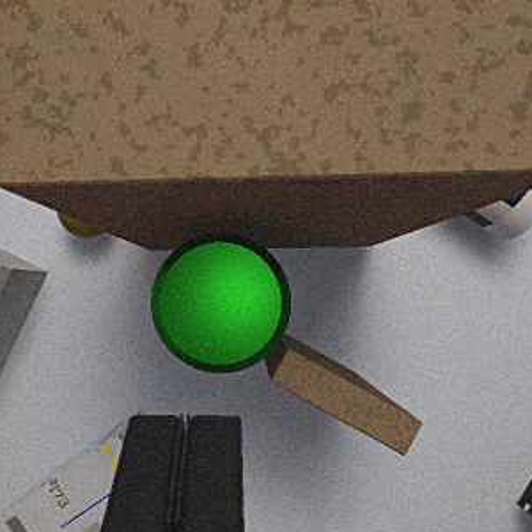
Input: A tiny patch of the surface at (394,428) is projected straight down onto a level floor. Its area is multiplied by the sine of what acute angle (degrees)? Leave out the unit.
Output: 90
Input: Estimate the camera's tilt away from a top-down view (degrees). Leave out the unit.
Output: 4
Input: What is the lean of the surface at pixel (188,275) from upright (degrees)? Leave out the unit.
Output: 90
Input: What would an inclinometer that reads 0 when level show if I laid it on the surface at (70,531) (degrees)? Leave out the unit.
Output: 0
